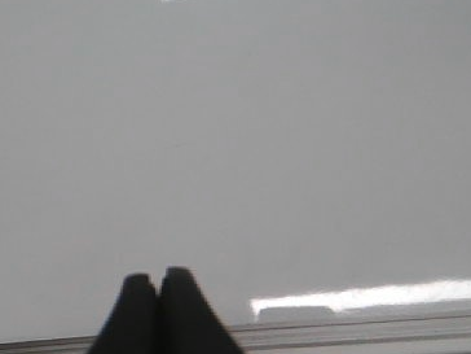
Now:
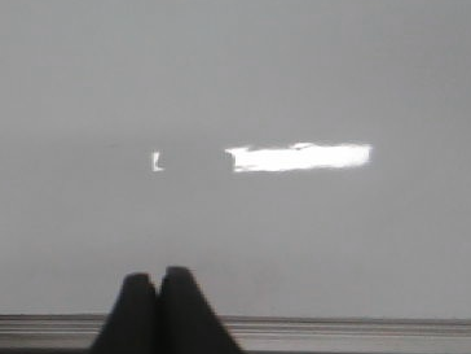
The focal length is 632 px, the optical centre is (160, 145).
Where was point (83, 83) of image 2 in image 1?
[147, 86]
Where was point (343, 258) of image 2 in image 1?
[453, 237]
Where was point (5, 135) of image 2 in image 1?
[73, 145]
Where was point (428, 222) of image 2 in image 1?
out of view
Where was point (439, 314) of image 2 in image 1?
out of view
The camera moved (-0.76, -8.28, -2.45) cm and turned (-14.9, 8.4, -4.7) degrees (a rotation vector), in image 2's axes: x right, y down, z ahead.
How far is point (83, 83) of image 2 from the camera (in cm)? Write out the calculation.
Match in image 1: (147, 86)
Lens distortion: small
Without the rotation = (147, 86) rotated by (14.9, -8.4, 4.7) degrees = (62, -95)
Disparity in y = -95 − 83 = -178 px
Pixels from centre = -95 − 145 = -240 px
Depth = (focal length × move down − pixels from centre × move ahead) ÷ disparity = (632 × (-8.28) − (-240) × (-2.45)) ÷ (-178) = (-5232.96 − 588) ÷ (-178) = -5820.96 ÷ (-178) = 32.7 cm
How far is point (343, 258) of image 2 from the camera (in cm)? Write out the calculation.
Match in image 1: (453, 237)
Lens distortion: small
Without the rotation = (453, 237) rotated by (14.9, -8.4, 4.7) degrees = (343, 90)
Disparity in y = 90 − 258 = -168 px
Pixels from centre = 90 − 145 = -55 px
Depth = (focal length × move down − pixels from centre × move ahead) ÷ disparity = (632 × (-8.28) − (-55) × (-2.45)) ÷ (-168) = (-5232.96 − 134.75) ÷ (-168) = -5367.71 ÷ (-168) = 32.0 cm
